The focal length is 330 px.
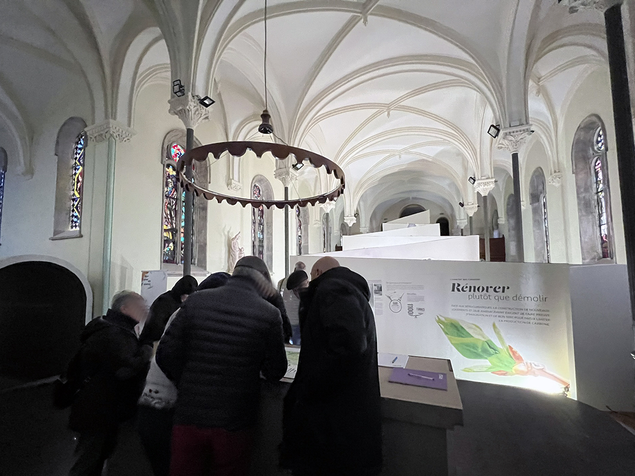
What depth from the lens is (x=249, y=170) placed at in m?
10.8

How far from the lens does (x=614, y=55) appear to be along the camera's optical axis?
307cm

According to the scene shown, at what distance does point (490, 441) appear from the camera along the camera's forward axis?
2705mm

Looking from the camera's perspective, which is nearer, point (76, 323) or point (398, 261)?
point (398, 261)

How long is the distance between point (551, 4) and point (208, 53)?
20.2 ft

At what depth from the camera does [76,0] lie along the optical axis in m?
5.76

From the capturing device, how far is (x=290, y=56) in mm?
7573

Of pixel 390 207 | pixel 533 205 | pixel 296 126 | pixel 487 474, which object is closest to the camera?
pixel 487 474

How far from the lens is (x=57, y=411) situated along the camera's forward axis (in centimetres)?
370

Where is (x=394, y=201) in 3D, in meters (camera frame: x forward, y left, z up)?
(24.02, -5.67, 2.69)

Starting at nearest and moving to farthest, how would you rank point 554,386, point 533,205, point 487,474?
point 487,474 → point 554,386 → point 533,205

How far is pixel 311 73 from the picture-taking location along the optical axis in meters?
7.90

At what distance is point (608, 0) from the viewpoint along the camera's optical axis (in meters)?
3.08

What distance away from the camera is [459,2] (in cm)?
614

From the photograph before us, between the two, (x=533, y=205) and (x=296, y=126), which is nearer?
(x=296, y=126)

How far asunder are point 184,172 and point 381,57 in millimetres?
5604

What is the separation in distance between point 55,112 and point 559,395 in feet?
36.7

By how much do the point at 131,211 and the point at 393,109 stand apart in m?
8.08

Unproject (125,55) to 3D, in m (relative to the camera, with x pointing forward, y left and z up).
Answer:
(6.42, 3.78, 3.58)

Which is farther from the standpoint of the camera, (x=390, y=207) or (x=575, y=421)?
(x=390, y=207)

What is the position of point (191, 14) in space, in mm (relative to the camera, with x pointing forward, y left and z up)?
(5411, 2092, 3705)

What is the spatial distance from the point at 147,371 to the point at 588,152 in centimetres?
1034

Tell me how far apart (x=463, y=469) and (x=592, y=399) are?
88.1 inches
